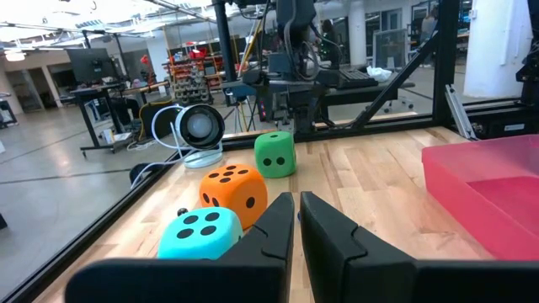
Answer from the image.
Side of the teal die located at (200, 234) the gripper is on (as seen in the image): right
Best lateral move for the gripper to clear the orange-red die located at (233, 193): right.
